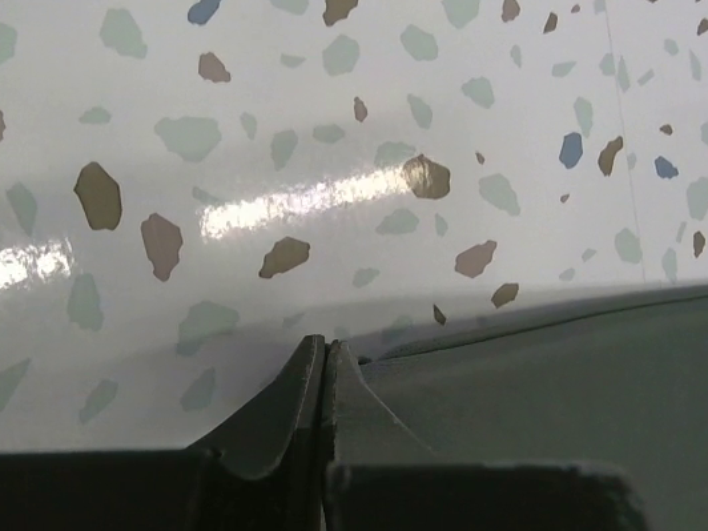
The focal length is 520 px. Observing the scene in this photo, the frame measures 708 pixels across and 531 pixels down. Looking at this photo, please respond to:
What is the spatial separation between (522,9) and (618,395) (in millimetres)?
174

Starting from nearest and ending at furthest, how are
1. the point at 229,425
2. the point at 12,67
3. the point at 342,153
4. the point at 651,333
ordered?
the point at 229,425, the point at 12,67, the point at 342,153, the point at 651,333

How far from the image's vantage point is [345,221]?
0.185 m

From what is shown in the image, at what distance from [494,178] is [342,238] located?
0.068 metres

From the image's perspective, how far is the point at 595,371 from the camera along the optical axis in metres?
0.231

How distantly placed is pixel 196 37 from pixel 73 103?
0.139 feet

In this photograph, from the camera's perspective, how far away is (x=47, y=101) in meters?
0.150

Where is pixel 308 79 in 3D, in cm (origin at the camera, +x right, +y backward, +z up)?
(-1.6, -17.7, 6.4)

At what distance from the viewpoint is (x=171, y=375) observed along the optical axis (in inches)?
6.59

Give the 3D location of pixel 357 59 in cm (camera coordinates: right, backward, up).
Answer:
(0.1, -18.3, 7.3)

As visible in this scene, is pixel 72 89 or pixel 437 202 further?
pixel 437 202

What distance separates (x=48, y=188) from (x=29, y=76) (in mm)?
32

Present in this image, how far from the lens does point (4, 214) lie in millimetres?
148

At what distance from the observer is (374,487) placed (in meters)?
0.033

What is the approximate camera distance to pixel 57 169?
0.152 meters

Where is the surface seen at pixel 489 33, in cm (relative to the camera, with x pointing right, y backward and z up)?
(5.3, -20.1, 9.1)

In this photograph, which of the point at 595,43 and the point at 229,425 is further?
the point at 595,43

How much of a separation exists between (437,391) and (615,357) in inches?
3.64

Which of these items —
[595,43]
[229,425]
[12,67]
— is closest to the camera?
[229,425]

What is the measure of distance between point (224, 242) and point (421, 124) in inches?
3.32

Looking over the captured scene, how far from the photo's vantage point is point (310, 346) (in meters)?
0.136

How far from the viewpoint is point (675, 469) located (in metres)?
0.256

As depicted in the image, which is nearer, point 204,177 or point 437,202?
point 204,177
